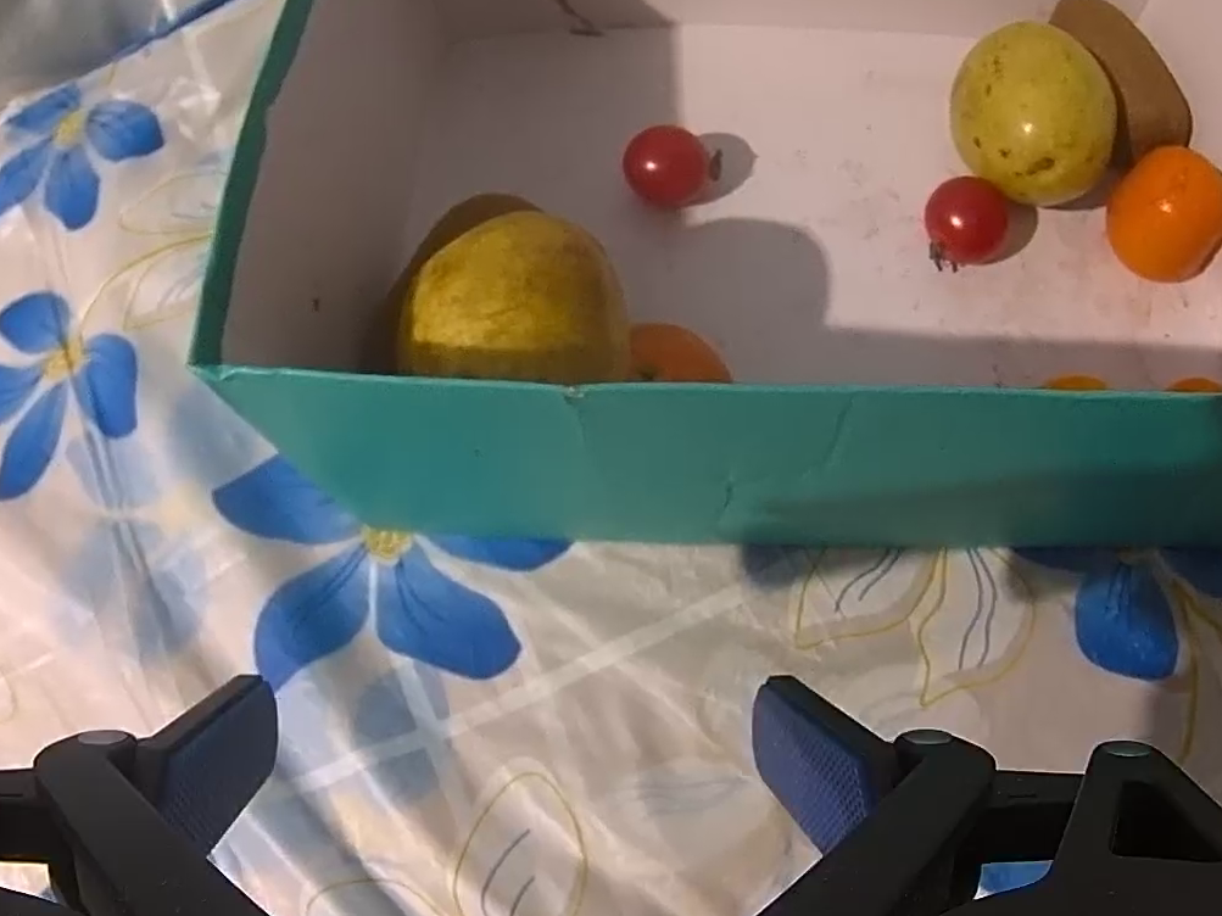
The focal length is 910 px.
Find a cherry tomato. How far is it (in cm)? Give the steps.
Pixel: (668, 163)
Edges: (636, 135), (697, 196)
Span in the image = sqrt((697 - 636)^2 + (196 - 135)^2) = 86 px
True span: about 2.7 cm
Depth = focal length * true span / span in the image = 910 * 2.7 / 86 = 28.6 cm
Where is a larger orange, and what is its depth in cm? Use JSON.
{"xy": [1170, 214], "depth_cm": 21.6}
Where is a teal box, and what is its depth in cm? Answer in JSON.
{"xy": [752, 470], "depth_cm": 18.4}
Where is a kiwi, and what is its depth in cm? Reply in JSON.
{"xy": [1134, 73], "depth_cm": 23.1}
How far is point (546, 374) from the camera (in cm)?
19.6
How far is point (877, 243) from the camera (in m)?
0.270
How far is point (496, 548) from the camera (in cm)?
26.2
